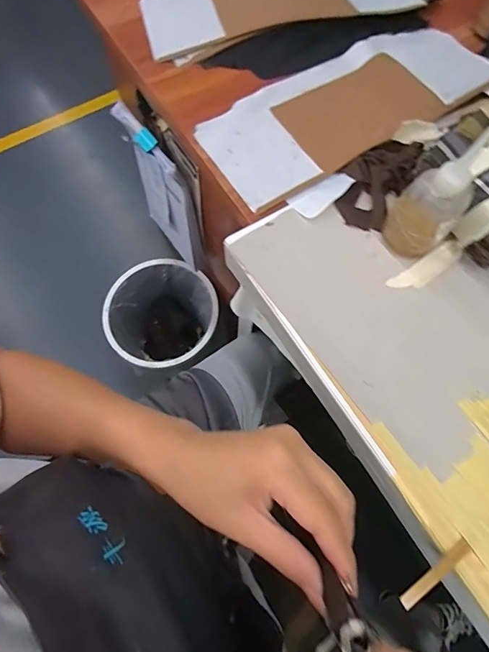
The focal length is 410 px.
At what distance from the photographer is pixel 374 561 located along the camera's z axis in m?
0.633

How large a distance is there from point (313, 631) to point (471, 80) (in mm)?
682

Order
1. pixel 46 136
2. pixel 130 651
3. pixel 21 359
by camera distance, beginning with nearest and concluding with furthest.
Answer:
pixel 130 651
pixel 21 359
pixel 46 136

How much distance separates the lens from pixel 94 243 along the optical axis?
1.566 m

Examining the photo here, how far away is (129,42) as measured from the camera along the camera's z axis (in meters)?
0.604

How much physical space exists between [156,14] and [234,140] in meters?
0.296

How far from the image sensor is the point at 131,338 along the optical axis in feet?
3.635

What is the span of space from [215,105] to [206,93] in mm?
27

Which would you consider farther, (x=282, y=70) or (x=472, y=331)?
(x=282, y=70)

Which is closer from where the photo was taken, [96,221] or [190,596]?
[190,596]

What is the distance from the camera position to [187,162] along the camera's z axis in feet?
2.175

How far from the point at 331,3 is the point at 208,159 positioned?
14.60 inches

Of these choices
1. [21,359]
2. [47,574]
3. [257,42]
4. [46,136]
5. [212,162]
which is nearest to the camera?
[47,574]

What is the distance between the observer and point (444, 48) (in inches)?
23.15

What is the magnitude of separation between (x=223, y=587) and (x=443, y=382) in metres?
0.306

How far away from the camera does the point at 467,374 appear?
438 mm

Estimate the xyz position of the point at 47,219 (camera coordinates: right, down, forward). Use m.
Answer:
(-0.728, -0.395, 1.488)

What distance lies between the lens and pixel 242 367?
0.698 meters

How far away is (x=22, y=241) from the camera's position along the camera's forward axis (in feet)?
4.910

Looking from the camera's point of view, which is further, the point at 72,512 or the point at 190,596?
the point at 190,596

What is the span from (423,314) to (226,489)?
318mm

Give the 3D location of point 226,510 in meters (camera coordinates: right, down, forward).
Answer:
(-0.011, 0.104, 0.245)

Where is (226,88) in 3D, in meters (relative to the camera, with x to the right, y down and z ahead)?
(-0.026, -0.338, 0.561)
